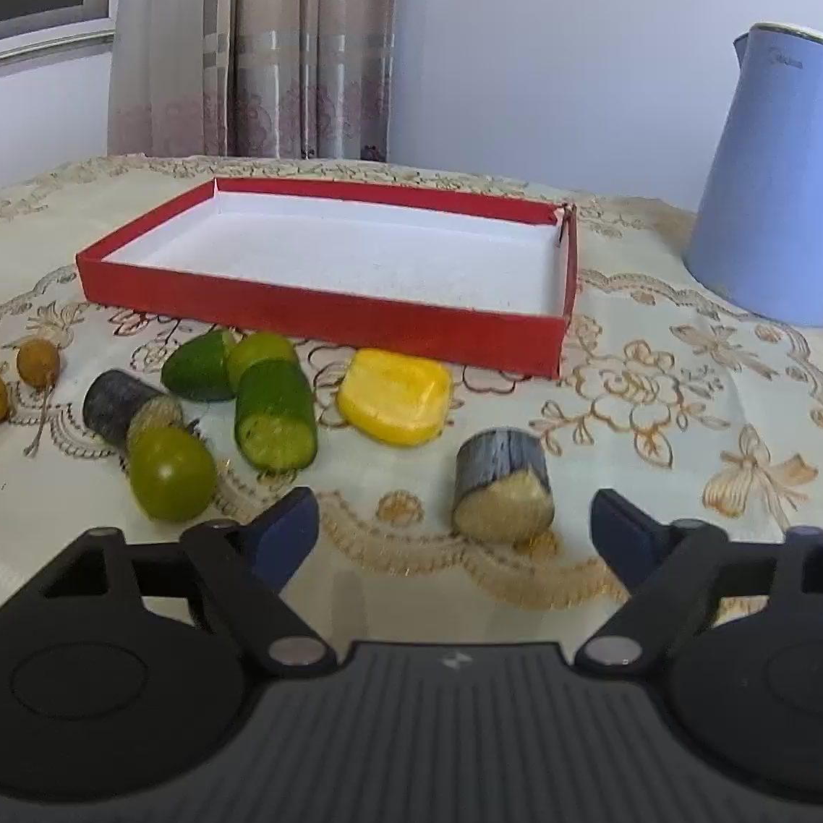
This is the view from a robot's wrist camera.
[request] Lowering the maximum range of a depth filter until one of the yellow chunk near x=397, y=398 or the blue kettle is dropped, which goes first?
[reply] The blue kettle
[request] An arrow drawn on the photo from the yellow chunk to the blue kettle points which way horizontally, right or left?
[reply] Right
[request] When the wrist drifts left in the image from above the blue kettle, is it going away from or toward the yellow chunk?
[reply] Toward
[request] Suppose the lens is sharp at the distance of the blue kettle. Is the yellow chunk blurry from being behind the focus or in front of the focus?
[reply] In front of the focus
